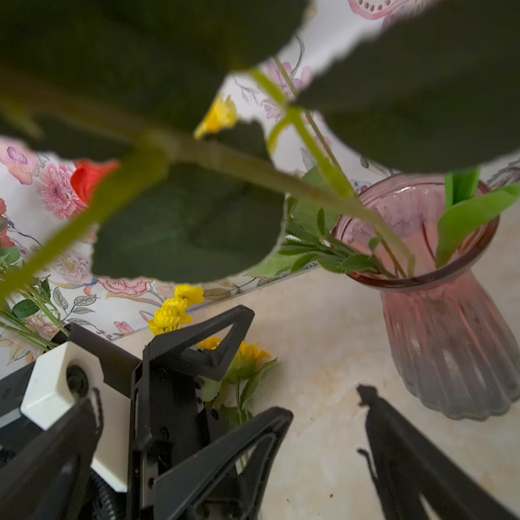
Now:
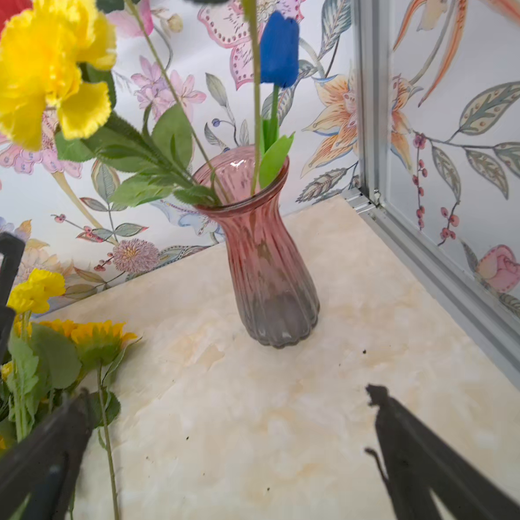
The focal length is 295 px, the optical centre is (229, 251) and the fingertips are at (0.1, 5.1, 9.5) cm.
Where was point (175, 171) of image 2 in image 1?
[323, 248]
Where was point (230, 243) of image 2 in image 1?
[391, 306]
